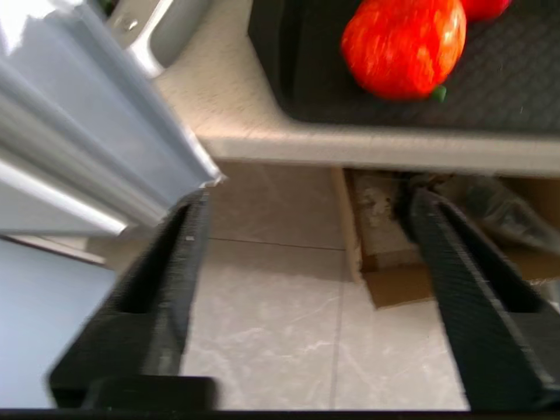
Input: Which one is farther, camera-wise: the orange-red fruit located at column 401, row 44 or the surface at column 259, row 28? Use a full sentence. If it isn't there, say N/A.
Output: Out of the orange-red fruit located at column 401, row 44 and the surface at column 259, row 28, the one further from the camera is the surface at column 259, row 28.
